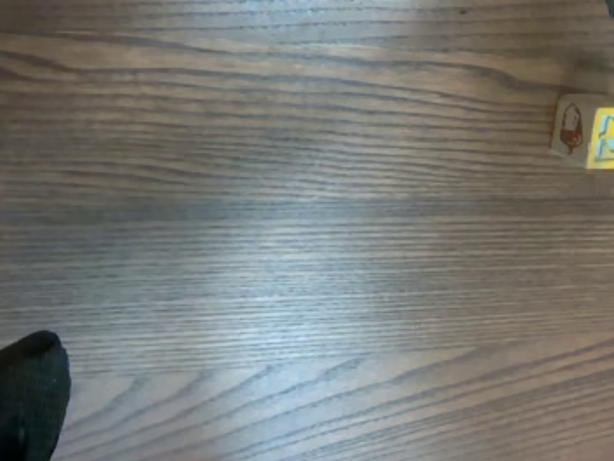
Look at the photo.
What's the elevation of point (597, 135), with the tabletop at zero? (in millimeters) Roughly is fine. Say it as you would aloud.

Twenty-nine millimetres

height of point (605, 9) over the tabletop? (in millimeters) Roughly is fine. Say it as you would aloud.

Zero millimetres

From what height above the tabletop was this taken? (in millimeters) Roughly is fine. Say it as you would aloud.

Two hundred forty-five millimetres

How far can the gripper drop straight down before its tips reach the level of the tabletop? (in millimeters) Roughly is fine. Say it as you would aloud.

One hundred sixty-eight millimetres

